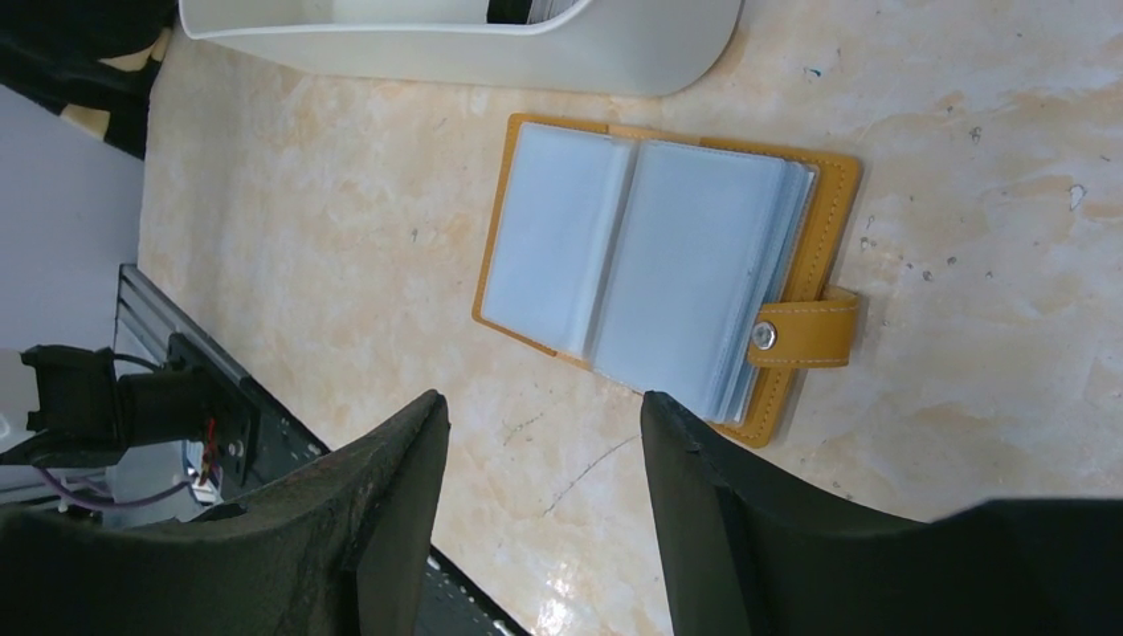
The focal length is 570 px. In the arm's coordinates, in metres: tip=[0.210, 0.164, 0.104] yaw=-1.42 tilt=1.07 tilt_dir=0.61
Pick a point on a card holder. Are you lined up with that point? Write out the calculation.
Card holder: pixel (808, 321)
Spot straight below the gripper: (685, 384)
Error right in the picture ≈ 0.044 m
Error up in the picture ≈ 0.023 m
Picture right, in the arm's axes = (cos(yaw), sin(yaw)) = (cos(-1.42), sin(-1.42)) = (0.150, -0.989)
Picture up, in the arm's axes = (-sin(yaw), cos(yaw)) = (0.989, 0.150)
Move = error right × picture right + error up × picture up = 0.044 × (0.150, -0.989) + 0.023 × (0.989, 0.150) = (0.029, -0.040) m
New position = tip + move = (0.210, 0.164) + (0.029, -0.040) = (0.239, 0.124) m
Length of the move = √(0.029² + (-0.040)²) = 0.049 m
Lined up (within 0.02 m)? 0.049 ≥ 0.02, so no
